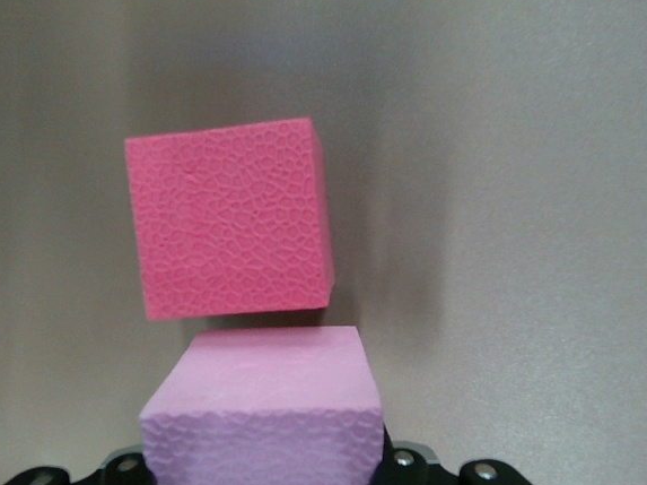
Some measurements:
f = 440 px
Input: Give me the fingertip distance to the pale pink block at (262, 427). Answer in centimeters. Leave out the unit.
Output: 5.8
